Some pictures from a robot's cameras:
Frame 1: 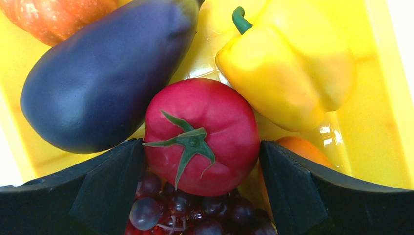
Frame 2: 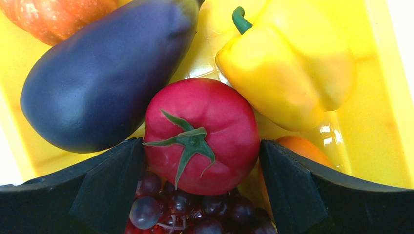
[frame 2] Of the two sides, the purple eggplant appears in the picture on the left.
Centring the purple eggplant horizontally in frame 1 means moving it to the right.
